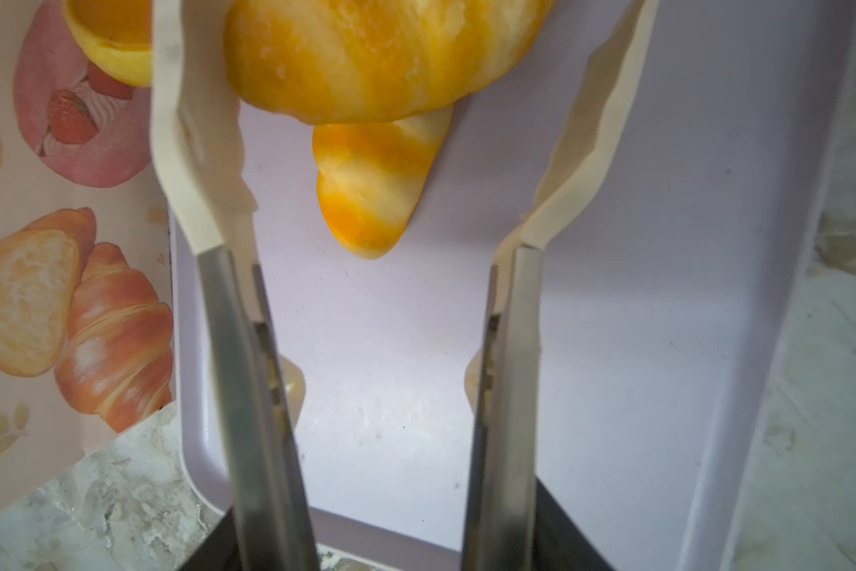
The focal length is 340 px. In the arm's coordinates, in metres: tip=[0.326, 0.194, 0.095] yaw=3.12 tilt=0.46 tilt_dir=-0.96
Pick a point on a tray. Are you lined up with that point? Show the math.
Tray: at (599, 384)
Spot straight below the gripper: (434, 358)
Offset right in the picture ≈ 0.073 m
Offset up in the picture ≈ -0.004 m
Picture right, in the arm's axes = (cos(yaw), sin(yaw)) = (cos(3.12), sin(3.12)) = (-1.000, 0.022)
Picture up, in the arm's axes = (-sin(yaw), cos(yaw)) = (-0.022, -1.000)
Move = offset right × picture right + offset up × picture up = 0.073 × (-1.000, 0.022) + (-0.004) × (-0.022, -1.000) = (-0.073, 0.006) m
New position = tip + move = (0.326, 0.194) + (-0.073, 0.006) = (0.253, 0.200) m
Distance to move = √((-0.073)² + 0.006²) = 0.073 m
Lined up (within 0.02 m)? 0.073 ≥ 0.02, so no
